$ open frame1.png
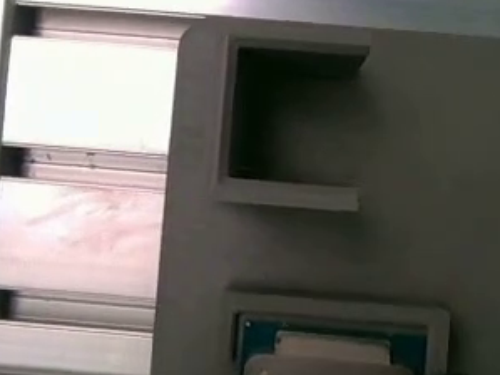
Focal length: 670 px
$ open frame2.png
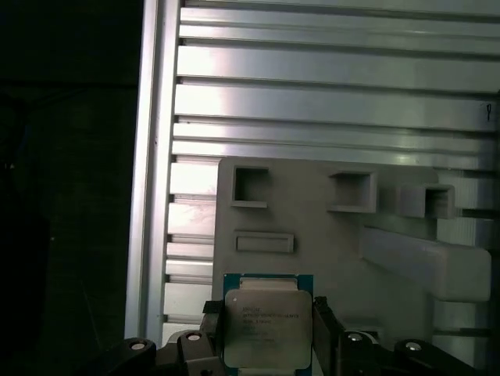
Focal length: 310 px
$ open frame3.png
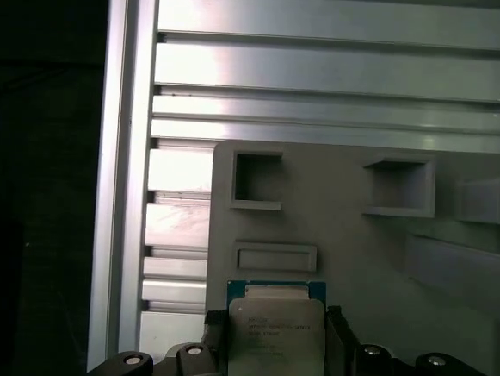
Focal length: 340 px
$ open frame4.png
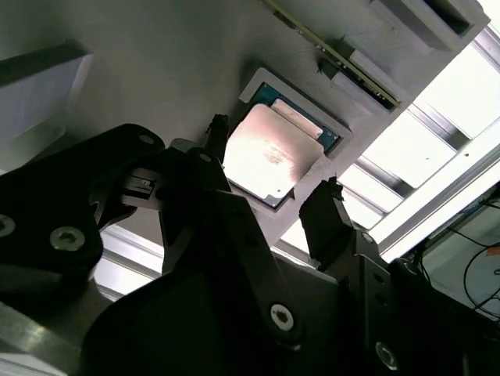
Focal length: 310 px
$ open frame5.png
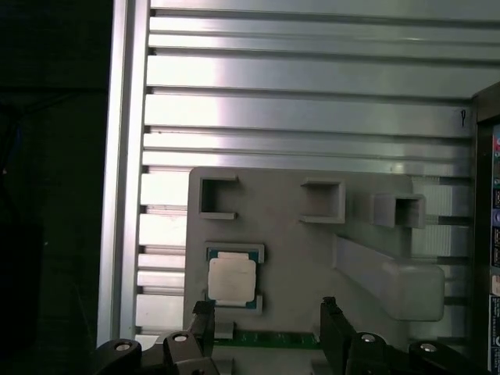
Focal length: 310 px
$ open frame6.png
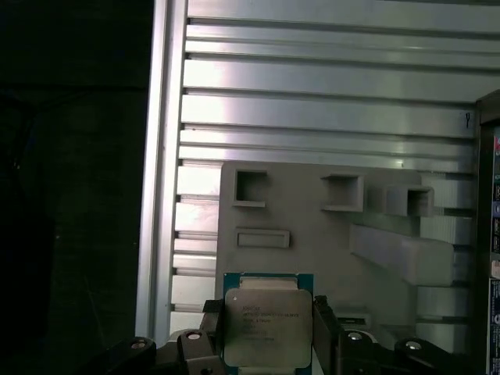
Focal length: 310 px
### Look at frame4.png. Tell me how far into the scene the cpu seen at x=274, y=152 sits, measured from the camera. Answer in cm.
15.6 cm

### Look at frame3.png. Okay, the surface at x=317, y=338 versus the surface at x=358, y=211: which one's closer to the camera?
the surface at x=317, y=338

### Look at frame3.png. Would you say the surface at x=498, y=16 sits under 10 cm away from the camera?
nope

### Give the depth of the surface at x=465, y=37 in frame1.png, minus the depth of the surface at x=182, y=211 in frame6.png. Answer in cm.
-16.6 cm

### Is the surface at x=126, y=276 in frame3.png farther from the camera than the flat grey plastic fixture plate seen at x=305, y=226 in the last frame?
nope

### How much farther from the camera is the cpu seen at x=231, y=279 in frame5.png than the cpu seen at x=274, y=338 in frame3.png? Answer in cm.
13.5 cm

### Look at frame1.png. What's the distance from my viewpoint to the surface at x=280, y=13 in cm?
18.4 cm

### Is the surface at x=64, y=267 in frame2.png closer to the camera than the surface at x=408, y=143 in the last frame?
nope

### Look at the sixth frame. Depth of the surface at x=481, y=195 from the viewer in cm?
32.3 cm

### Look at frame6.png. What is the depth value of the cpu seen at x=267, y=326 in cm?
15.0 cm

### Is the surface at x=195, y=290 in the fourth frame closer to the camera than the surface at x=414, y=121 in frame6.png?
yep

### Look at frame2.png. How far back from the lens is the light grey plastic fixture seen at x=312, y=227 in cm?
30.4 cm

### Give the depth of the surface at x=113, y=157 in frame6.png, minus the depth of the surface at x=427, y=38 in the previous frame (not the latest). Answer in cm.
86.5 cm

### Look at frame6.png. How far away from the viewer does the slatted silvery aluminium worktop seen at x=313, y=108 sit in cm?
34.4 cm

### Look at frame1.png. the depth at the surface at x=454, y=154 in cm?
17.6 cm

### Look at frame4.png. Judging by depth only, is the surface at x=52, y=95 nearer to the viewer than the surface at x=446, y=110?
yep

